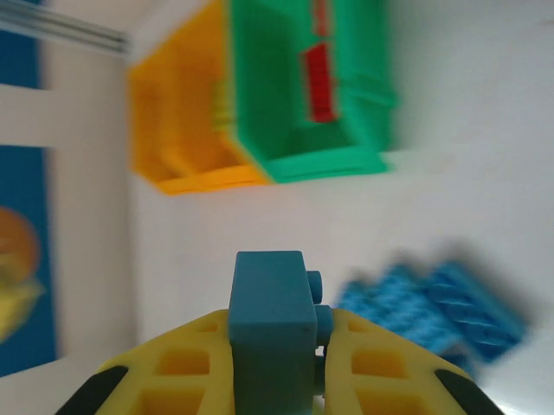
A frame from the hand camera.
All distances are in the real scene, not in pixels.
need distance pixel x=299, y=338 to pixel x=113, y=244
749mm
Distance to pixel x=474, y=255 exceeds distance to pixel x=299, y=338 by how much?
164mm
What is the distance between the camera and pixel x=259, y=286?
83mm
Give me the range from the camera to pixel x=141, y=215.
652mm
